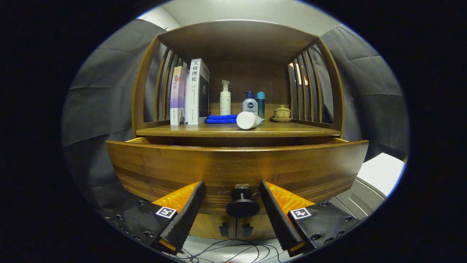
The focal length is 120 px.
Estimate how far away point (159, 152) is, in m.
0.135
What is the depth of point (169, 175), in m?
0.140
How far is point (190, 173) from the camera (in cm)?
13.9
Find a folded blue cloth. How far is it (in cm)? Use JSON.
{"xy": [222, 117], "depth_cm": 39.5}
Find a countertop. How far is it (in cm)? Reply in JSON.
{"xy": [164, 130], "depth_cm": 23.3}
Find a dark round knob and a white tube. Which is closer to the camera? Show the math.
Dark round knob: pixel (242, 204), depth ≈ 10.8 cm
White tube: pixel (249, 120), depth ≈ 22.3 cm
Compare the depths: 10.8 < 22.3
Answer: dark round knob
